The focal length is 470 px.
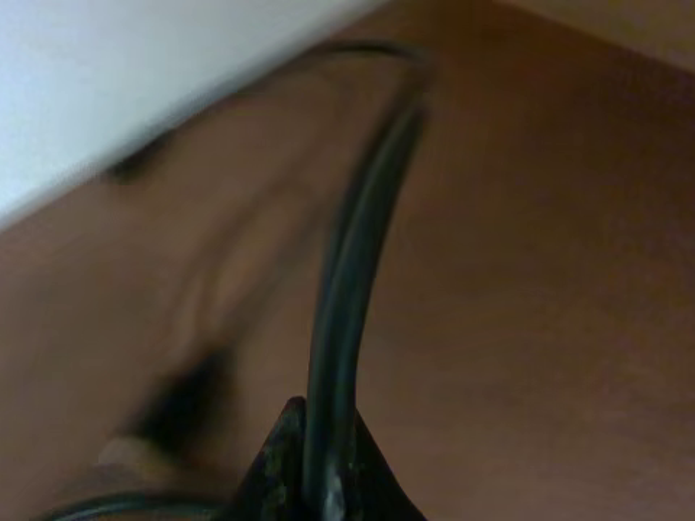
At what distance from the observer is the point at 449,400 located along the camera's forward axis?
164 millimetres

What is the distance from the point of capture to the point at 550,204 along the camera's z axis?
20.7cm

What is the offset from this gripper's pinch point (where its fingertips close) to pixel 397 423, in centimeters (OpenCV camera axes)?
(2.1, 2.1, 6.6)

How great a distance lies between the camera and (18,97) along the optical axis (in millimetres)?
208

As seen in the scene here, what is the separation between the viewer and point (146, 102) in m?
0.250

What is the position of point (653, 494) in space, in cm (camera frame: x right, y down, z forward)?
(9.0, 6.9, 14.1)

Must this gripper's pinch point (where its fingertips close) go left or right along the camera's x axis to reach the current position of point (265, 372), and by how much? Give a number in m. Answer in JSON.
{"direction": "left", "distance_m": 0.027}

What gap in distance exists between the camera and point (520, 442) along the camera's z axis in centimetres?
15.3

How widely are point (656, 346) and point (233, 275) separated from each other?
0.535 feet

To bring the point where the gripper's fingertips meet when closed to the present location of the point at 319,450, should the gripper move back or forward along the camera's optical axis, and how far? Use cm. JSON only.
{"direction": "back", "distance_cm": 2.4}

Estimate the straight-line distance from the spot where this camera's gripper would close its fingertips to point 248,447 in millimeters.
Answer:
79

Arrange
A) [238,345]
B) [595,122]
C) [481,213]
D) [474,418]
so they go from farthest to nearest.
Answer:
[595,122] > [481,213] > [238,345] > [474,418]

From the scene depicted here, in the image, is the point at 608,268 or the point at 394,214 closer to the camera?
the point at 608,268

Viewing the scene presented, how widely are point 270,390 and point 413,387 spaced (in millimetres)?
52

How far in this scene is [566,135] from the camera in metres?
0.230

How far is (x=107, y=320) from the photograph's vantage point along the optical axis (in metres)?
0.199

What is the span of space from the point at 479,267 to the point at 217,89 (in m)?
0.185

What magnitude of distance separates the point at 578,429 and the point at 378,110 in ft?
0.595

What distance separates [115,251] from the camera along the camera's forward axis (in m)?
0.222

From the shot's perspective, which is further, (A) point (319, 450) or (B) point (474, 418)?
(B) point (474, 418)

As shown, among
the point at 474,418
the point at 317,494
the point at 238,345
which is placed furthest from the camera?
the point at 238,345

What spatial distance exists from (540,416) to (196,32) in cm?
24.1

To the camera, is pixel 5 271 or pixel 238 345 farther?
pixel 5 271

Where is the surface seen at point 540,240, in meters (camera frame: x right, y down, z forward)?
(0.079, -0.008, 0.197)

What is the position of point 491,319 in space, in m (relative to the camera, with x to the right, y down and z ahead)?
(0.054, 0.022, 0.179)

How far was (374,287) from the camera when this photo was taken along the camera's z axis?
19.3 centimetres
